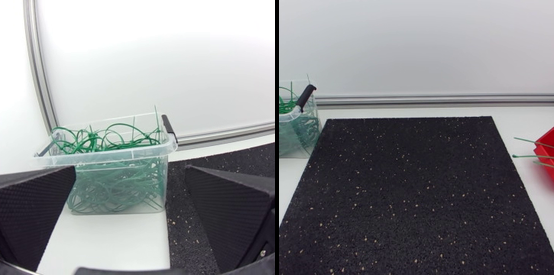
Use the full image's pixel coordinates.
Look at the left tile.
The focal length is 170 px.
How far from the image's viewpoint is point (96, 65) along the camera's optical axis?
52.2cm

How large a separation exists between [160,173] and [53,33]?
0.558 metres

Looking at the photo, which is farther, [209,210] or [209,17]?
[209,17]

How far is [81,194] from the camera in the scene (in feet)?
1.089

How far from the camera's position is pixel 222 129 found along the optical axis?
594 mm

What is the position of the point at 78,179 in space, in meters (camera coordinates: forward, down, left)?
(0.310, 0.082, 0.110)

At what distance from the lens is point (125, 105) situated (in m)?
0.578

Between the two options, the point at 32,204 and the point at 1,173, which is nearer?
the point at 32,204

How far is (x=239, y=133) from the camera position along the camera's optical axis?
1.840 ft

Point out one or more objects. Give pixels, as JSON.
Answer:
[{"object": "transparent bin", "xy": [114, 187]}]

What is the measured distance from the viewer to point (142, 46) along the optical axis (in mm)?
493

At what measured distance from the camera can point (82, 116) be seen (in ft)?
1.961

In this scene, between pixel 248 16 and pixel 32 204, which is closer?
pixel 32 204

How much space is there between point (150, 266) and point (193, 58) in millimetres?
568

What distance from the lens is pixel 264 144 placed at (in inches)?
19.89

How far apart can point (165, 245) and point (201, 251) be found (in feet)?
0.225

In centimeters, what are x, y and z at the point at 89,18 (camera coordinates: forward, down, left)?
(45.2, -38.5, 15.6)

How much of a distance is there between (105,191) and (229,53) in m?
0.568
